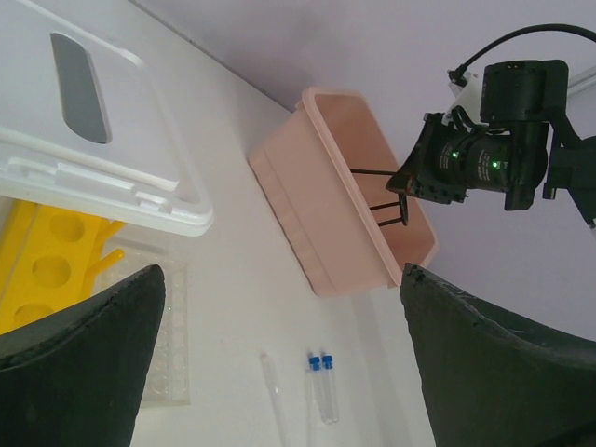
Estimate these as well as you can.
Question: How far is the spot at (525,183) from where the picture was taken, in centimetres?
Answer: That's 37.3 cm.

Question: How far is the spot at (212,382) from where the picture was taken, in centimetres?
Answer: That's 40.1 cm.

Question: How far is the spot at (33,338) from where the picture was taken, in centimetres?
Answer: That's 7.9 cm.

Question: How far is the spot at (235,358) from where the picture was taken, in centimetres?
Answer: That's 43.6 cm.

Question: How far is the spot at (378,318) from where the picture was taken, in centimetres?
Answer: That's 72.2 cm.

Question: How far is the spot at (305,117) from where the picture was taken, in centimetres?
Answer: That's 51.6 cm.

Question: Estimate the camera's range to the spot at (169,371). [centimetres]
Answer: 35.6 cm from the camera.

